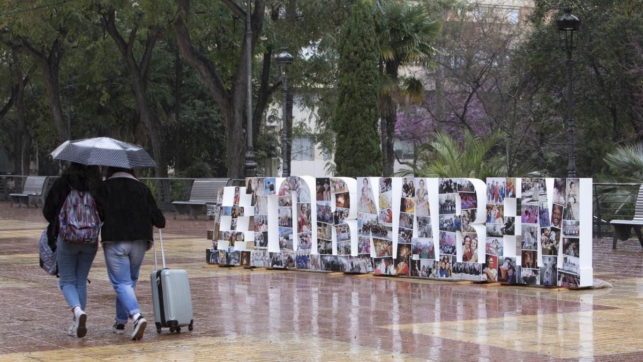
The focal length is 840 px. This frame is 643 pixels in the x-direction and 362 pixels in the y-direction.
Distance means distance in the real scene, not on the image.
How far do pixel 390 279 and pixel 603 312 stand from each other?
148 inches

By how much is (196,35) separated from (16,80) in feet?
47.4

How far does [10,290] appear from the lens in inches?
417

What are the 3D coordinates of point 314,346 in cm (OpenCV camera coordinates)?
(-6, 138, 702)

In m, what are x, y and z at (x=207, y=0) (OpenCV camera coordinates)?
(-3.80, -6.00, 27.89)

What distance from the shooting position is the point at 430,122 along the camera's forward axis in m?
43.5

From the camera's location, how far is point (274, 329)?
7.89 metres

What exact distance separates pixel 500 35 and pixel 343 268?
94.8 feet

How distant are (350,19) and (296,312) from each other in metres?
18.5

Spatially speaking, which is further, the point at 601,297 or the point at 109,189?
the point at 601,297

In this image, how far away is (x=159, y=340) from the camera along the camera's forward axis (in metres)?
7.38

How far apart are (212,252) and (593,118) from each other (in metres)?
19.1

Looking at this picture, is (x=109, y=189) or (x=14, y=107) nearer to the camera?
(x=109, y=189)

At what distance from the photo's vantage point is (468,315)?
8.75 m

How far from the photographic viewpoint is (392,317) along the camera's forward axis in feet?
28.2

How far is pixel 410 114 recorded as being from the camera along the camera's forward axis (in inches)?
1687

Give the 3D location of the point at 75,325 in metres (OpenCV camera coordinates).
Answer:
(-2.18, 1.27, 7.41)

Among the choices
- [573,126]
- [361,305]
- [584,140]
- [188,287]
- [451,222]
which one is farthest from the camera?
[584,140]

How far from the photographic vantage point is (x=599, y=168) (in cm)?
2988

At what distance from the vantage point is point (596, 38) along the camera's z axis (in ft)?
91.2

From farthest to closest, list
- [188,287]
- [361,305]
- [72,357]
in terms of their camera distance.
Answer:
[361,305], [188,287], [72,357]

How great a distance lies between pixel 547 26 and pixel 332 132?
16427 millimetres

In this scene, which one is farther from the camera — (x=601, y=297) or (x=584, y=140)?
(x=584, y=140)
